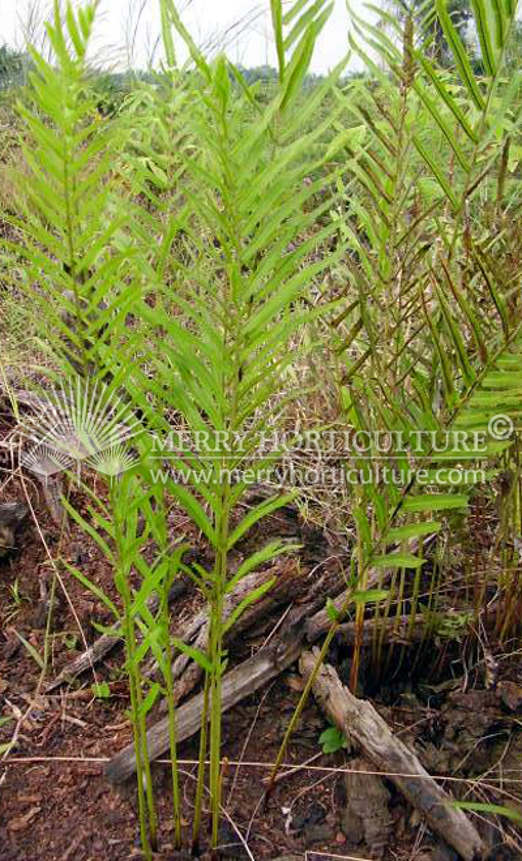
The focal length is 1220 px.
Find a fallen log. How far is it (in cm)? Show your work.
Location: (231, 693)
Opposite edges: (108, 776), (307, 612)
Size in the image = √((307 - 108)² + (776 - 612)²) = 258 px
Physical size ≈ 55.0 cm
Depth = focal length · physical size / size in the image = 1220 · 55.0 / 258 = 260.1 cm
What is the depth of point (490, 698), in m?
2.56
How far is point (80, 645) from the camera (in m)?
2.86
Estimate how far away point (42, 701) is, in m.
2.70
